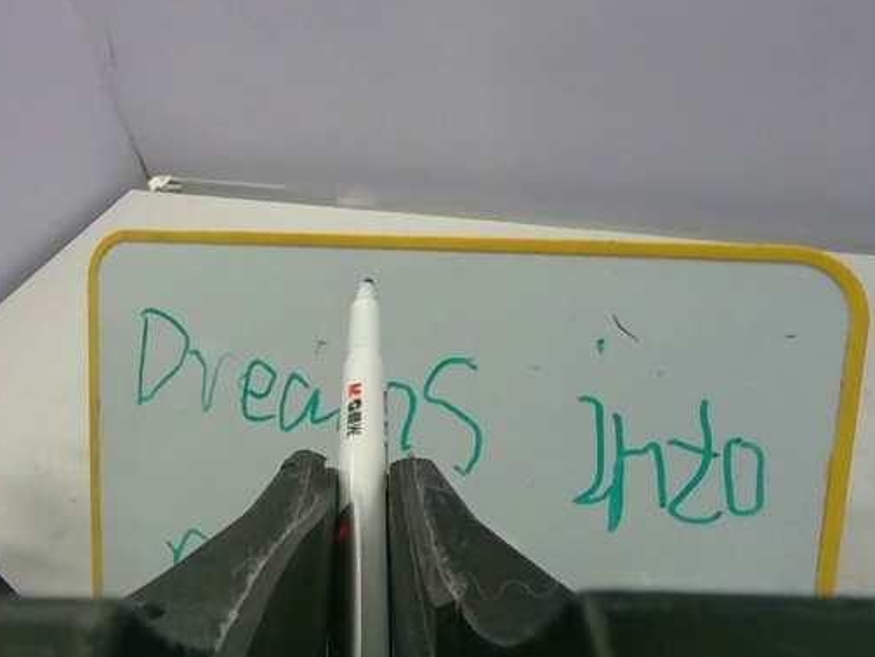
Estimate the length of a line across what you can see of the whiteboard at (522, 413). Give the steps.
Real size ≈ 34.6 cm
Edges: (92, 413), (855, 413)
Size in the image = 855 − 92 = 763 px
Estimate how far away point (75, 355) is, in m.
0.73
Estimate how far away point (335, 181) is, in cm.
86.7
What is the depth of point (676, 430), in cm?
28.6
